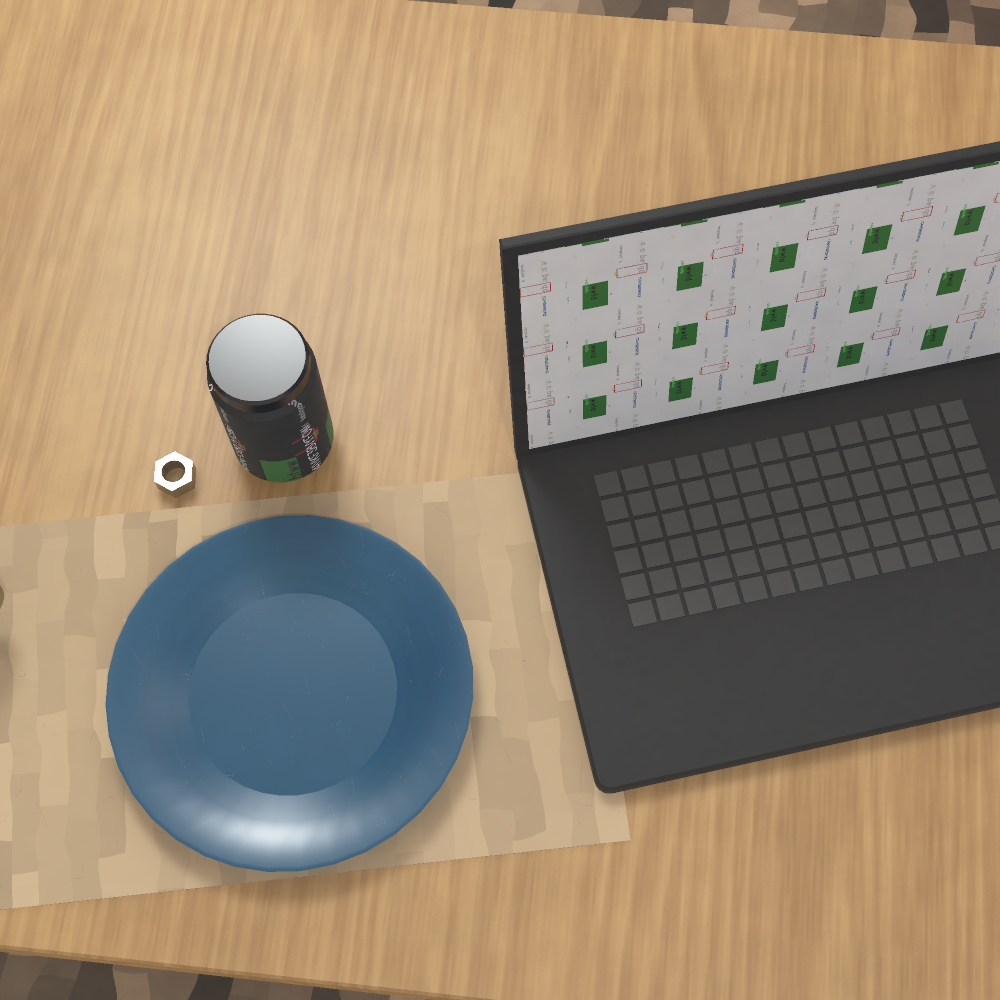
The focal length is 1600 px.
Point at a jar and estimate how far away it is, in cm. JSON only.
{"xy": [270, 397], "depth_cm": 99.8}
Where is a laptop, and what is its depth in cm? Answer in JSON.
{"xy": [767, 461], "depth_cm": 109.8}
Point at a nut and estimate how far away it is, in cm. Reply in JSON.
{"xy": [168, 466], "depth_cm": 111.0}
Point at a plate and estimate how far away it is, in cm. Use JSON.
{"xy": [289, 693], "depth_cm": 104.9}
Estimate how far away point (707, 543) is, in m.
1.08
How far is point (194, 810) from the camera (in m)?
1.01
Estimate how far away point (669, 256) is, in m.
0.95
